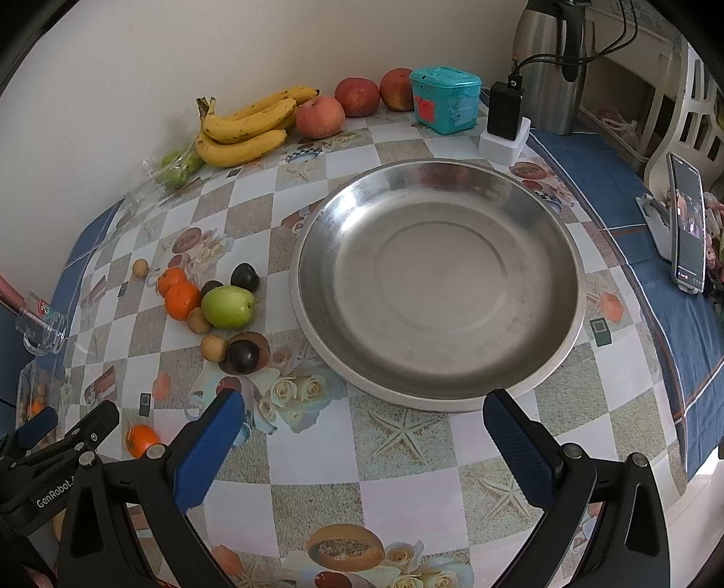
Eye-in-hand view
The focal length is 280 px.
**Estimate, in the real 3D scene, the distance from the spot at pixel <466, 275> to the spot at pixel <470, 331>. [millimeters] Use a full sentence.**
The distance of the spot at pixel <466, 275> from the spot at pixel <470, 331> is about 51 mm.

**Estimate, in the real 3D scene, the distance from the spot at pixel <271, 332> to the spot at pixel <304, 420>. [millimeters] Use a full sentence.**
The distance of the spot at pixel <271, 332> from the spot at pixel <304, 420> is about 81 mm.

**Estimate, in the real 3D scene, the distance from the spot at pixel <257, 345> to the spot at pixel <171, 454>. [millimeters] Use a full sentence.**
The distance of the spot at pixel <257, 345> from the spot at pixel <171, 454> is about 162 mm.

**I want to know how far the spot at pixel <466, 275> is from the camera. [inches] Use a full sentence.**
The estimated depth of the spot at pixel <466, 275> from the camera is 8.9 in.

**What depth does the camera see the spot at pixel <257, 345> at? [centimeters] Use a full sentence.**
Looking through the camera, the spot at pixel <257, 345> is about 21.8 cm away.

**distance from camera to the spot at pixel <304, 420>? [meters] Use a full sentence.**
The spot at pixel <304, 420> lies at roughly 0.188 m from the camera.

